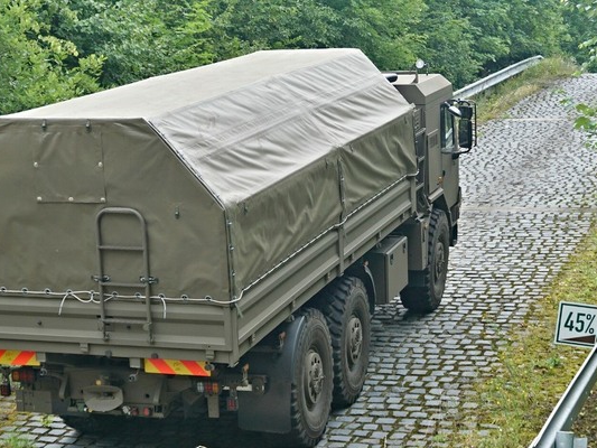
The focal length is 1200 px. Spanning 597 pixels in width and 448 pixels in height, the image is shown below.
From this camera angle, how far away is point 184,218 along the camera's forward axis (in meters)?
8.45

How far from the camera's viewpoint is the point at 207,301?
8.43 meters

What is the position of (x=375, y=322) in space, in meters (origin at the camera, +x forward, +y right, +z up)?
(14.05, 0.90, -1.15)

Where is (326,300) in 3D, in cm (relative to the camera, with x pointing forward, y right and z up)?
(1085, 25, -69)

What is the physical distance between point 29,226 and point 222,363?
1782 millimetres

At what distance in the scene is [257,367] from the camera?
9.56m

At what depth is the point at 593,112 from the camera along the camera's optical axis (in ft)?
29.8

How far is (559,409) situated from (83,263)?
3.64 m

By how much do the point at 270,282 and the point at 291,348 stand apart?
2.42ft

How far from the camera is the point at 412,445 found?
32.5 ft

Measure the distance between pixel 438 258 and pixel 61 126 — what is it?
6.61 metres

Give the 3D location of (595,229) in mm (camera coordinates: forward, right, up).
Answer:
(17723, 4369, -74)

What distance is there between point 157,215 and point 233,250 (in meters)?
0.61

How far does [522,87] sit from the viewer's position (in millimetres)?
33400

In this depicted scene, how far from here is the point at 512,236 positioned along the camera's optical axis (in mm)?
17560

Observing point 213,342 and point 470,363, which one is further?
point 470,363

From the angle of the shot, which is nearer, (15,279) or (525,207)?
(15,279)

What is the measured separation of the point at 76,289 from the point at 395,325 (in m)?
5.82

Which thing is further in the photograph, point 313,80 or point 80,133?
point 313,80

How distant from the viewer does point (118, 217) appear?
8649 mm

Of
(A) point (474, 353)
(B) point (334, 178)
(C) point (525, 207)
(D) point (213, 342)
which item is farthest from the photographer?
(C) point (525, 207)

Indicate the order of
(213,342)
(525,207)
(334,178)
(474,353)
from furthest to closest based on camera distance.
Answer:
(525,207) > (474,353) > (334,178) > (213,342)

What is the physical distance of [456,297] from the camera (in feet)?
48.6
